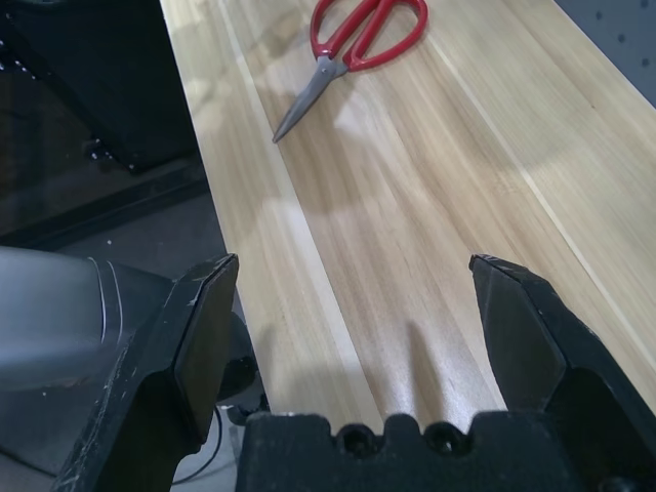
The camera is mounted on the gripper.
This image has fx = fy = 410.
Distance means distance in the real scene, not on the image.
1. From point (320, 397), how far is point (432, 46)?
261 millimetres
2. From point (540, 85), how far is point (254, 182)?
207 millimetres
3. From point (505, 212), how far is point (33, 101)?
1410 millimetres
4. What's the camera's distance to point (254, 182)?
271 millimetres
5. What's the front-to-back distance from point (320, 397) to point (540, 85), relative to the camera?
69 millimetres
6. I need to know which is nearer the camera, point (33, 101) or point (614, 291).
Point (614, 291)
